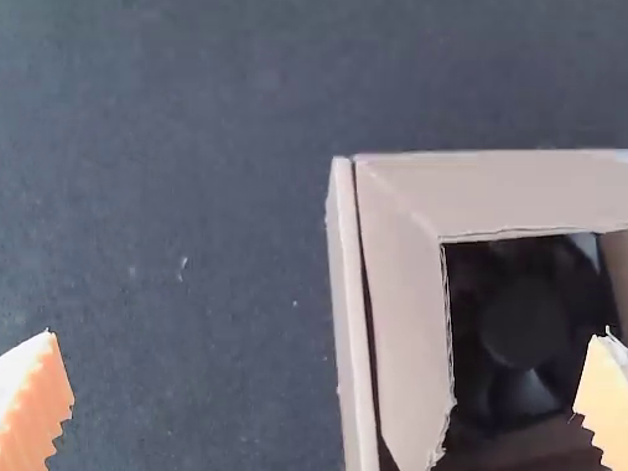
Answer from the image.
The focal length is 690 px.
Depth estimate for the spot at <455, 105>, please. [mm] approx. 349 millimetres
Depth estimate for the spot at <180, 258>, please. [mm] approx. 327 millimetres
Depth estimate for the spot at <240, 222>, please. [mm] approx. 332 millimetres
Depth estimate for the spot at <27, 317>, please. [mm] approx. 317 millimetres
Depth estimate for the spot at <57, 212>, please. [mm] approx. 330 millimetres
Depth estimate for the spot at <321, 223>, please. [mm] approx. 333 millimetres
